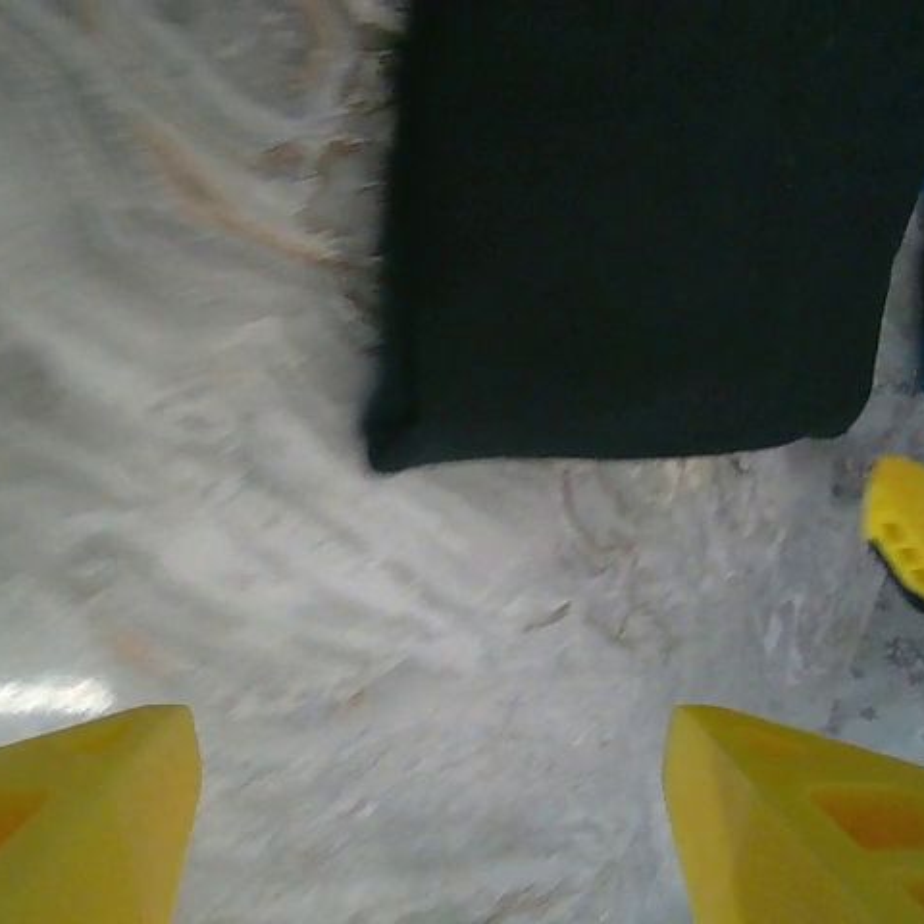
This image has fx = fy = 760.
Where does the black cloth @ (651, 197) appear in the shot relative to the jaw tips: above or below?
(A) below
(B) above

(B) above

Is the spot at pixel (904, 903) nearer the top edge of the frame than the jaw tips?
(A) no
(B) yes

(A) no

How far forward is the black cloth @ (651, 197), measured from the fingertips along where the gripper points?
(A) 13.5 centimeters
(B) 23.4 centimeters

(A) 13.5 centimeters

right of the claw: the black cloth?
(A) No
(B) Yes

(B) Yes

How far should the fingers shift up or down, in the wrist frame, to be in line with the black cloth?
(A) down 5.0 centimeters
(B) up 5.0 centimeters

(B) up 5.0 centimeters

